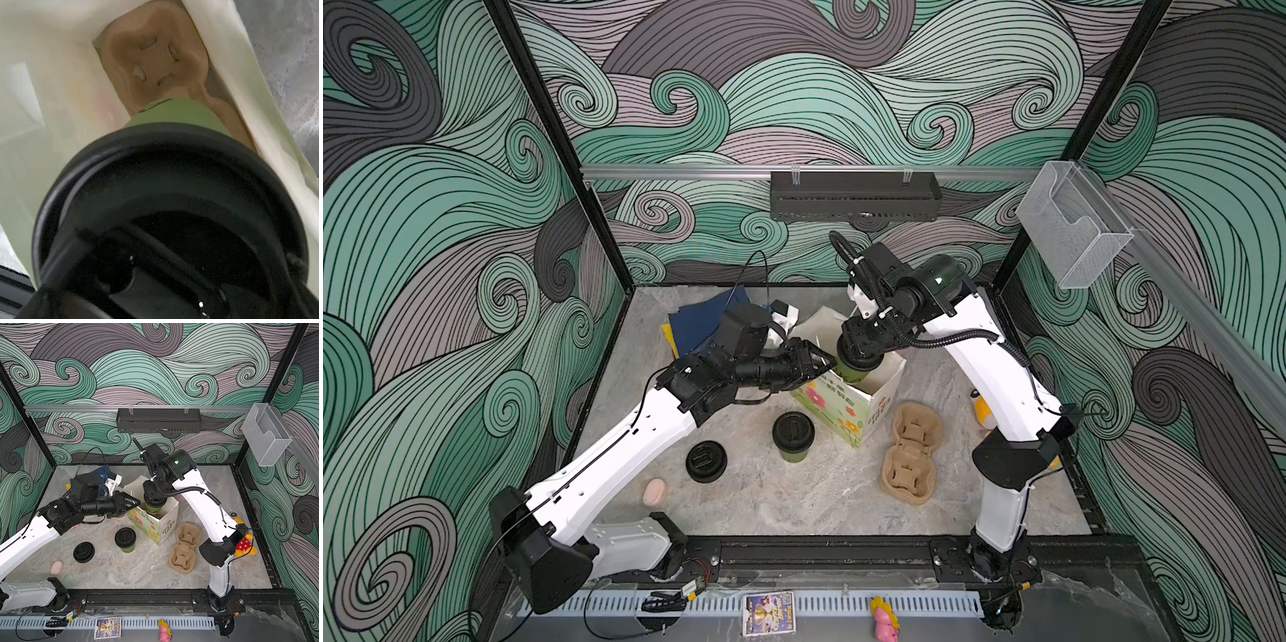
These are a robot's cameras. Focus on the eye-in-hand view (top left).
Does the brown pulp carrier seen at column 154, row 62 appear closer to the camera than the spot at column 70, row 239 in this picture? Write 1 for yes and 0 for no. 0
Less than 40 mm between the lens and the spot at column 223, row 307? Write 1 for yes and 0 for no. 0
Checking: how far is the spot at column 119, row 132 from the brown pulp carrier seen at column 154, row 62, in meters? Roughly 0.264 m.
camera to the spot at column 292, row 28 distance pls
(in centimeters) The spot at column 292, row 28 sits about 33.8 cm away.
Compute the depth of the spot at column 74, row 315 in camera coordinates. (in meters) The camera is 0.087 m from the spot at column 74, row 315.
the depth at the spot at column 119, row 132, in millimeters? About 88 mm from the camera.
